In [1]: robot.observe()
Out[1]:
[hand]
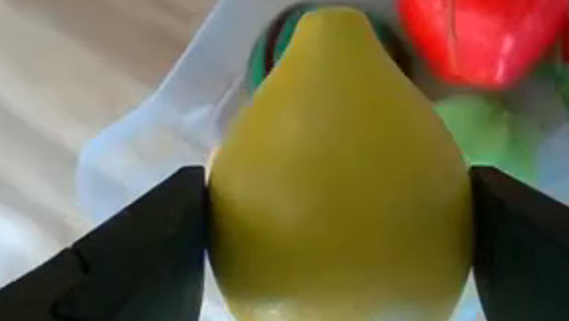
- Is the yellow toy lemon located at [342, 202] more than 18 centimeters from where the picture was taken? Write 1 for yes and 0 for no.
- 0
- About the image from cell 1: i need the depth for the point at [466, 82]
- 21.4 centimeters
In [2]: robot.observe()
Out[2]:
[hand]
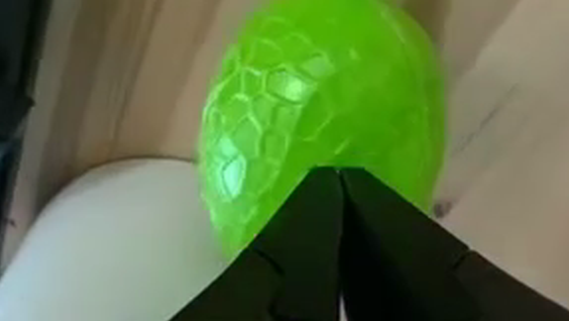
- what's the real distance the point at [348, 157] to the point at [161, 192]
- 6.8 centimeters
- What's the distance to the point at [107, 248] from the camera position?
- 15.3 centimeters
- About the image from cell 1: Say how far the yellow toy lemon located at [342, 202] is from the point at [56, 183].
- 31.6 centimeters
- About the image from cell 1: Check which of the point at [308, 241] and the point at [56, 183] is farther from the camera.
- The point at [56, 183]
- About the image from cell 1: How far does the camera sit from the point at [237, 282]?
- 10.0 centimeters
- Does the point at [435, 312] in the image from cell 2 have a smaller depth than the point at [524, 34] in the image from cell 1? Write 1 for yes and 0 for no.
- 1
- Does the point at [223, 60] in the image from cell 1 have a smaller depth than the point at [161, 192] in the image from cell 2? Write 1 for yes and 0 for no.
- 0
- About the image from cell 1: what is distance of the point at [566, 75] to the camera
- 21.7 centimeters
